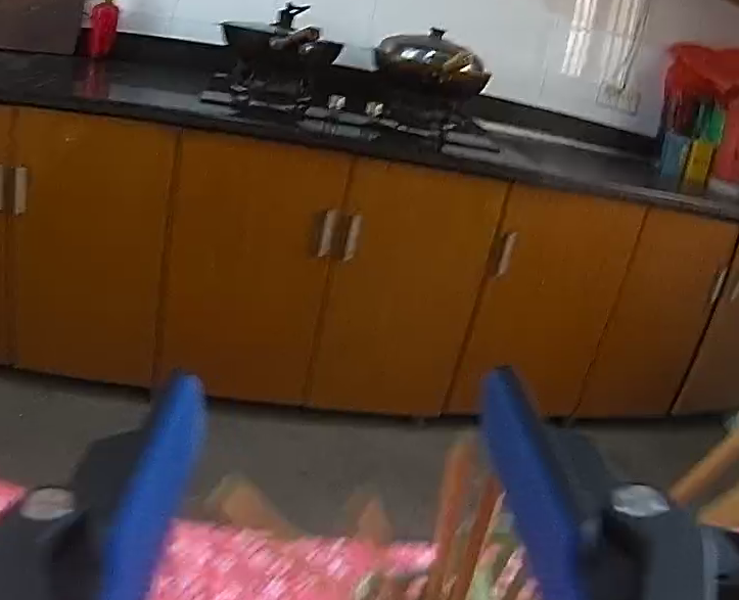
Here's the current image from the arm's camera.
depth gap point 604,259 vs point 264,128: 0.3 m
camera depth of point 270,18: 1.7 m
sensor-to-point 506,315 distance: 1.6 m
range point 506,315 to point 270,18: 1.1 m
Euclidean distance point 314,366 to point 264,128: 0.6 m
distance camera to point 326,466: 1.5 m
point 604,259 to point 326,466 straight line: 0.9 m
